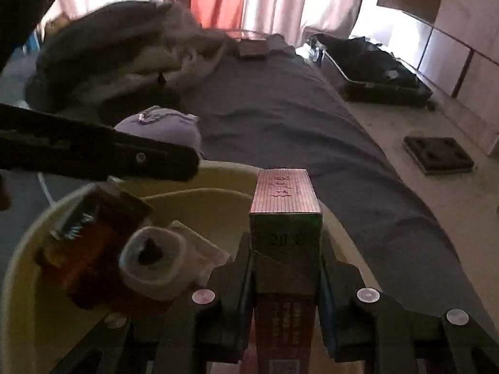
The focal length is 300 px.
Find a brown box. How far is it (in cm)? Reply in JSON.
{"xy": [285, 214], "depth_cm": 8.8}
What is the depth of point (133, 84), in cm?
31.7
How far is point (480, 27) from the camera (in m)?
1.210
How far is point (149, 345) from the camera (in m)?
0.063
